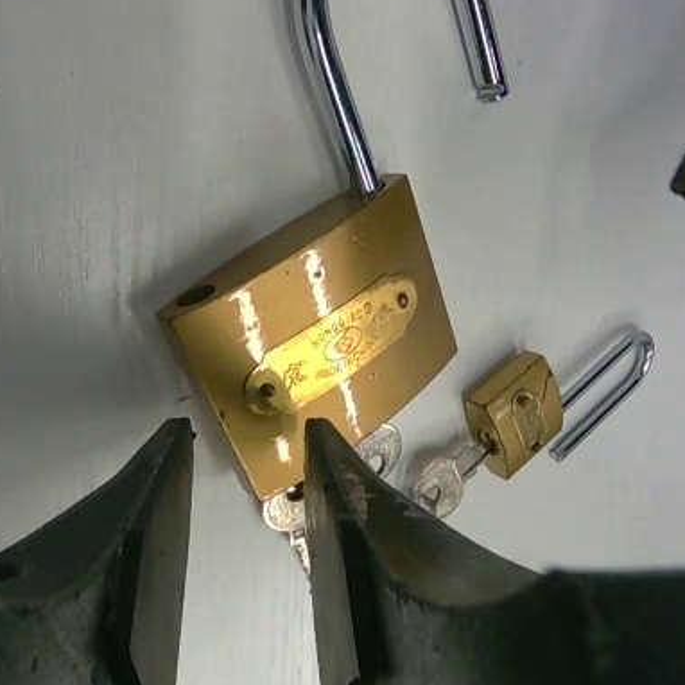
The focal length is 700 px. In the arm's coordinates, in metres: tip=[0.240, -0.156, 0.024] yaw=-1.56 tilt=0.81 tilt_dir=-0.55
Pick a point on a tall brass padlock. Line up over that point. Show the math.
Tall brass padlock: pixel (323, 321)
Going straight down, the gripper lands at: (243, 432)
Offset right in the picture ~ 0.018 m
Offset up in the picture ~ 0.023 m
Picture right, in the arm's axes = (cos(yaw), sin(yaw)) = (cos(-1.56), sin(-1.56)) = (0.011, -1.000)
Picture up, in the arm's axes = (-sin(yaw), cos(yaw)) = (1.000, 0.011)
Move = offset right * picture right + offset up * picture up = 0.018 * (0.011, -1.000) + 0.023 * (1.000, 0.011) = (0.023, -0.018) m
Goal = tip + move = (0.240, -0.156) + (0.023, -0.018) = (0.263, -0.174) m
Length of the move = sqrt(0.023**2 + (-0.018)**2) = 0.029 m
Lined up before the move (within 0.02 m)? 0.029 >= 0.02, so no
